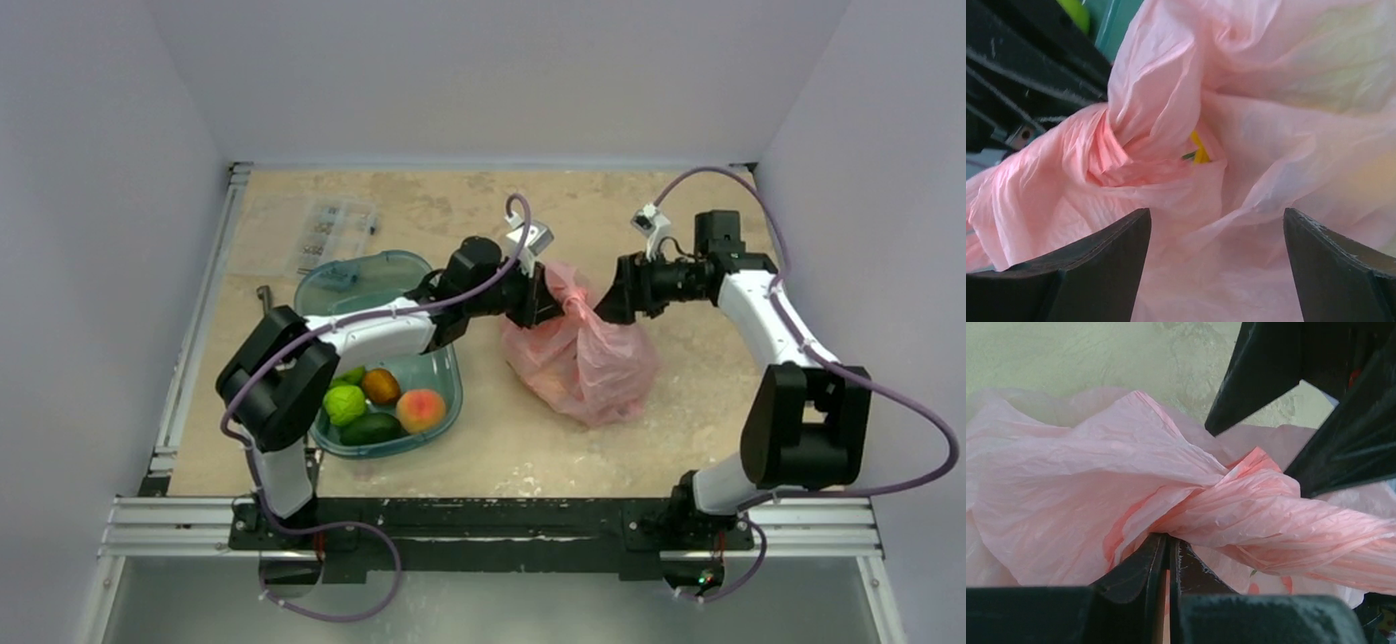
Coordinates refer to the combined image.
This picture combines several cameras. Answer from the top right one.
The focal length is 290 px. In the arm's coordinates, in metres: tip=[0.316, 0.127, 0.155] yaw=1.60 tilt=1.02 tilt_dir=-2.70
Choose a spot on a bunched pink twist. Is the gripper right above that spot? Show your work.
Bunched pink twist: pixel (1120, 151)
Spot straight below the gripper: (1303, 203)
Gap right in the image: about -0.023 m
Gap up in the image: about 0.031 m
Image right, in the arm's axes = (cos(yaw), sin(yaw)) = (cos(1.60), sin(1.60)) = (-0.029, 1.000)
Image up, in the arm's axes = (-sin(yaw), cos(yaw)) = (-1.000, -0.029)
Move = gap right * image right + gap up * image up = -0.023 * (-0.029, 1.000) + 0.031 * (-1.000, -0.029) = (-0.030, -0.024) m
New position = tip + move = (0.316, 0.127) + (-0.030, -0.024) = (0.286, 0.103) m
Distance to move = sqrt((-0.030)^2 + (-0.024)^2) = 0.038 m
Lined up (within 0.02 m)? 0.038 >= 0.02, so no
